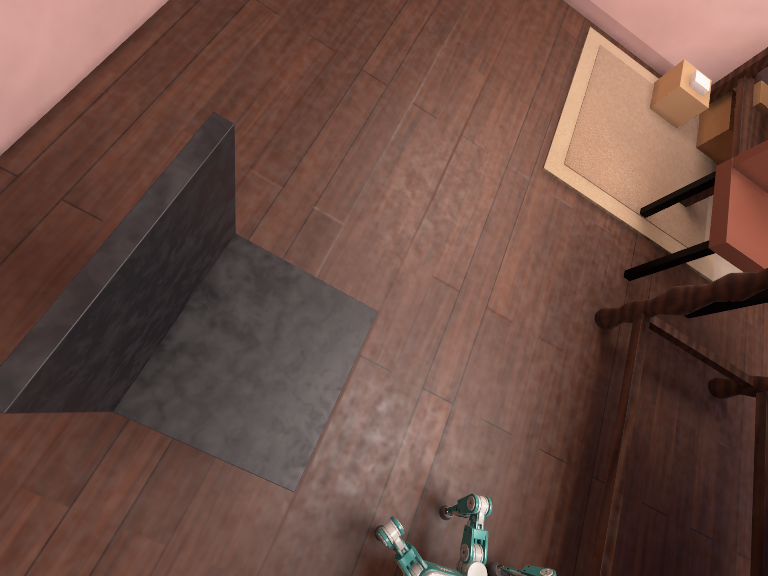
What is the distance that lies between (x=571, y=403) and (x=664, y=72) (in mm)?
2400

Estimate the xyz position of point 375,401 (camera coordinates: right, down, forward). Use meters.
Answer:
(-0.031, 0.415, 1.482)

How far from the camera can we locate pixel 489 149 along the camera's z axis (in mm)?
2016

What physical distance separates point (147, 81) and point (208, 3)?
0.48 meters

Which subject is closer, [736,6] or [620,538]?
[620,538]

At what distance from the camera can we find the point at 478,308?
1.74 metres

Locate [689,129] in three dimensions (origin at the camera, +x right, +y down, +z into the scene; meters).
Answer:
(1.968, -1.021, 2.608)

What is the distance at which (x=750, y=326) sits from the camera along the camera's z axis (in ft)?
7.58

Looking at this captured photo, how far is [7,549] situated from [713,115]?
12.694 ft

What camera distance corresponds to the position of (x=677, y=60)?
261.4cm

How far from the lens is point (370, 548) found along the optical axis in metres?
1.34

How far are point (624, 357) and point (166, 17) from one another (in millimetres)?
2492

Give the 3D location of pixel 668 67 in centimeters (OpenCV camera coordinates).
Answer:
(187.4, -145.3, 266.8)

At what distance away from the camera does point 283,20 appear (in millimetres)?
1816

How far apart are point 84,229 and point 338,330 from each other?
965mm

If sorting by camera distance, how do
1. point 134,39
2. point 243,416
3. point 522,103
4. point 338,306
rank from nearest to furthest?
point 243,416, point 338,306, point 134,39, point 522,103

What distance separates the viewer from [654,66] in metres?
2.69

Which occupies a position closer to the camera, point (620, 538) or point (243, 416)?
point (243, 416)

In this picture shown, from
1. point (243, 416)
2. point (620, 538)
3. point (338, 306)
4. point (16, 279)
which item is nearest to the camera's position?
point (243, 416)

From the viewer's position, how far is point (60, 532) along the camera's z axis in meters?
1.10

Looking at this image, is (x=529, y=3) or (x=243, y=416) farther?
(x=529, y=3)

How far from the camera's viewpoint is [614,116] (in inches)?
93.81

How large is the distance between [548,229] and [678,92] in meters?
1.32
